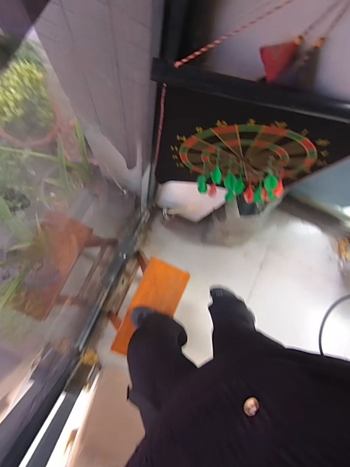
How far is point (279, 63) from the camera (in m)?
0.331
